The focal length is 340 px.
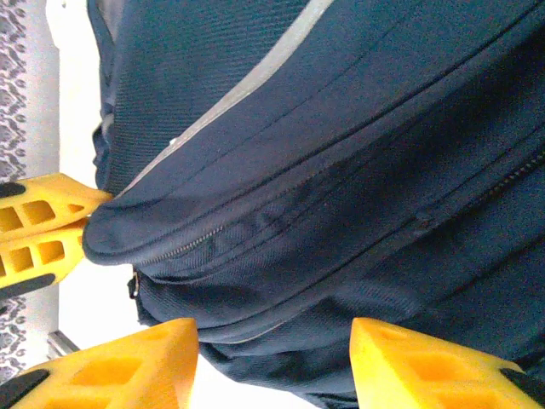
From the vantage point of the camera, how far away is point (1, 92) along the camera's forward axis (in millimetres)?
556

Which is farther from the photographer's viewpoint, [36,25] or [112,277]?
[36,25]

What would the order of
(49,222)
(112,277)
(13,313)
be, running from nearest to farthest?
(49,222), (112,277), (13,313)

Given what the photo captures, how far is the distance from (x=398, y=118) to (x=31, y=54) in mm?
712

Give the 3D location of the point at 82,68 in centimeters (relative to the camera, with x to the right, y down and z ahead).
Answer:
(-28.1, -20.6, 48.9)

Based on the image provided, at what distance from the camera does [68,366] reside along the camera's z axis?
2.54 inches

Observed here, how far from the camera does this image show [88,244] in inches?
6.08

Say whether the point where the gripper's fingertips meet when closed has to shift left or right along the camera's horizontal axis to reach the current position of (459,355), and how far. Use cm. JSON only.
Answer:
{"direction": "right", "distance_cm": 3.8}

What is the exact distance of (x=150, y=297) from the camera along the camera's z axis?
0.15 metres

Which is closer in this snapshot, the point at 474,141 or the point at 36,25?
the point at 474,141

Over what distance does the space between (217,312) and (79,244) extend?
0.274ft

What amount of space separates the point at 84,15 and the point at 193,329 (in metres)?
0.48

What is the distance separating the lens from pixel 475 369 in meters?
0.06

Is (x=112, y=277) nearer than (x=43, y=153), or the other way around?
(x=112, y=277)

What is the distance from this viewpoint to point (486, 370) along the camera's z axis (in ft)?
0.21

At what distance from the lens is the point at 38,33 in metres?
0.59

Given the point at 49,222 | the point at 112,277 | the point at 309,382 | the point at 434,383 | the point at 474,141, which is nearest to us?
the point at 434,383

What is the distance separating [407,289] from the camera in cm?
10.4

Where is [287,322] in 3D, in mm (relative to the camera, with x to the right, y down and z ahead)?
(5, 41, 120)

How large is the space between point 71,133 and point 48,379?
561 mm

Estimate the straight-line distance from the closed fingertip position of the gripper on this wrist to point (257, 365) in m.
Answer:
0.05

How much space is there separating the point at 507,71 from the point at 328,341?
0.10 m

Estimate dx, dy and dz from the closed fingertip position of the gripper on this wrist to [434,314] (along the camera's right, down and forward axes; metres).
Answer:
(0.050, -0.002, 0.011)

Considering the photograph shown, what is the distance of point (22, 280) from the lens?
0.15 meters

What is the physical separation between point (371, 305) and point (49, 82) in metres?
0.71

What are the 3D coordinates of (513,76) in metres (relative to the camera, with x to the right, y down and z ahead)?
(0.068, -0.037, 0.094)

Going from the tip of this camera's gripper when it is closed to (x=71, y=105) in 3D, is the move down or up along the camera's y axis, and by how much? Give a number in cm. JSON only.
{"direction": "up", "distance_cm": 19.8}
